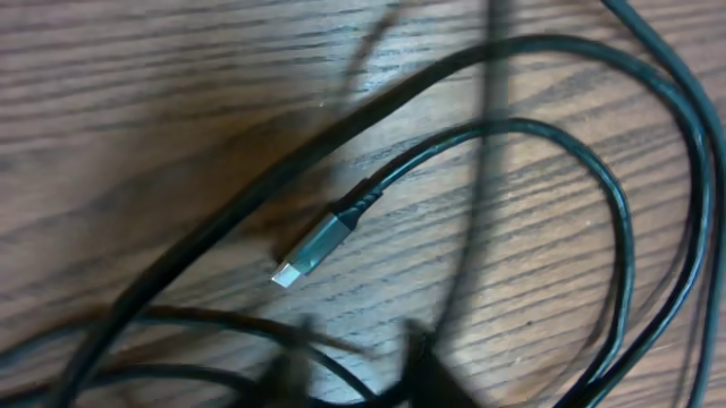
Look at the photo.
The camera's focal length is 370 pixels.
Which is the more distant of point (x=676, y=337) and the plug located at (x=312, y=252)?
Point (x=676, y=337).
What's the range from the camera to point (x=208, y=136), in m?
0.108 m.
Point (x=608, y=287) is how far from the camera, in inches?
5.7 in.
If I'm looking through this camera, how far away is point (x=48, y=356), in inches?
4.5 in.
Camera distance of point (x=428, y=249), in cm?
12.9 cm.
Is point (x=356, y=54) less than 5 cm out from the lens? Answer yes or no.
No.
